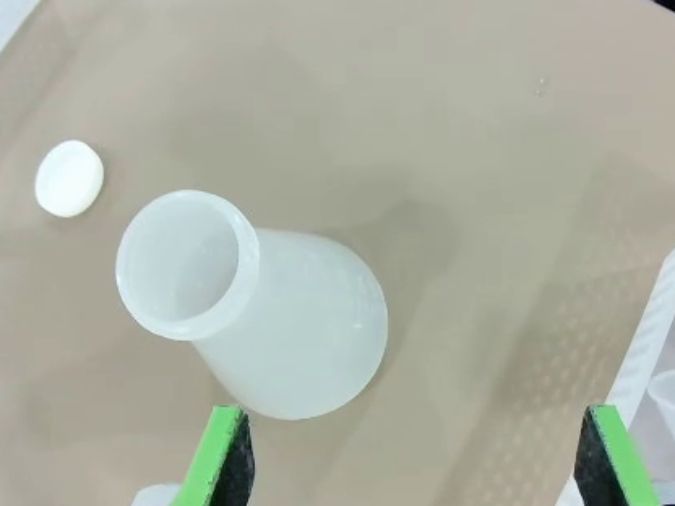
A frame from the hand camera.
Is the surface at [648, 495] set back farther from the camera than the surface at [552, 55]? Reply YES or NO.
NO

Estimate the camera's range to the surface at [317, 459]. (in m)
~0.321 m

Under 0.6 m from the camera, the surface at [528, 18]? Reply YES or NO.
YES

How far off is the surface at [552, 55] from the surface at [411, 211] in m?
~0.144 m

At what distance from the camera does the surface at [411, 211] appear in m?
~0.345 m

